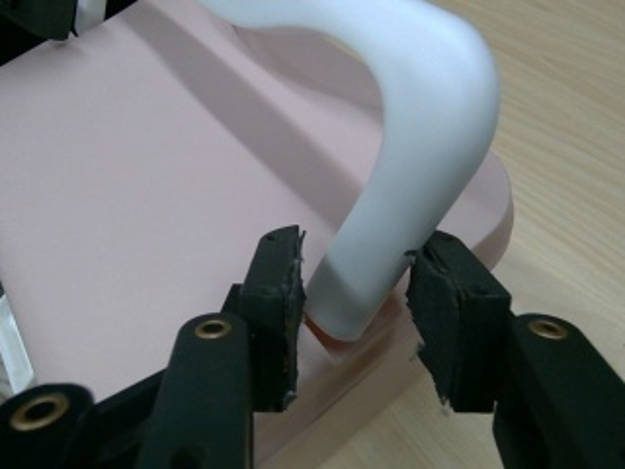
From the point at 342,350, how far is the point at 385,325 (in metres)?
0.01

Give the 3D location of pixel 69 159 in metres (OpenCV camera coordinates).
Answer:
(-0.091, -0.028, 0.160)

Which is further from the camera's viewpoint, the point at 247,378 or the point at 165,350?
the point at 165,350

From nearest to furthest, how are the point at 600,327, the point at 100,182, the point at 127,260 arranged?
the point at 127,260, the point at 100,182, the point at 600,327

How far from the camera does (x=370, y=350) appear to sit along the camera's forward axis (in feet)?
0.34

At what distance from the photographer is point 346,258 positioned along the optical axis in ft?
0.29

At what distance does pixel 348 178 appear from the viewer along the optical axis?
13.2 cm

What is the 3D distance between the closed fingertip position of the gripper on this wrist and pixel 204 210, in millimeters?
49

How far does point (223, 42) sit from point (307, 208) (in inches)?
4.04

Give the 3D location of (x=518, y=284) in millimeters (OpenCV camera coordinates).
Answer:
(128, 31, 261)

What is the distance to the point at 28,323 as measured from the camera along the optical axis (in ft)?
0.35

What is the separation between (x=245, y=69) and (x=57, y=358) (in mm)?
126

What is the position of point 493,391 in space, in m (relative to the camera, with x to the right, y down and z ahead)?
(0.032, 0.028, 0.075)

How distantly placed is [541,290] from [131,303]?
0.24m

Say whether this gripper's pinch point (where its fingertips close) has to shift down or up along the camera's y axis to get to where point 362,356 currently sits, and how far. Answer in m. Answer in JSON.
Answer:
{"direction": "down", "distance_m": 0.023}

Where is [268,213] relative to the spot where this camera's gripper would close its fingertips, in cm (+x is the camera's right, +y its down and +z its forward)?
(-2.3, -1.2, 1.2)

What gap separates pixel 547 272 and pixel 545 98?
15.4cm

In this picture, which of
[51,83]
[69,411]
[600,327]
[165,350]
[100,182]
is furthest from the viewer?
[600,327]

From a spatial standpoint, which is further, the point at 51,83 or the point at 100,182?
the point at 51,83

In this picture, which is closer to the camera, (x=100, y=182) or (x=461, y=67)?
(x=461, y=67)

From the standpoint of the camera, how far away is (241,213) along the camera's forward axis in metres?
0.12

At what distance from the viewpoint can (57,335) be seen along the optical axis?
103 mm

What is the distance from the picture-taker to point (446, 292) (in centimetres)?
7.6

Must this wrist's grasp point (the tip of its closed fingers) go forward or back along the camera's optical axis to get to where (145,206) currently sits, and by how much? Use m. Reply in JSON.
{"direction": "forward", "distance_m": 0.023}

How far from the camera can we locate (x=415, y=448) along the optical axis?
0.23 metres

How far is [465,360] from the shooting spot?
0.240 ft

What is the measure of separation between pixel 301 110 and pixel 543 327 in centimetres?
11.5
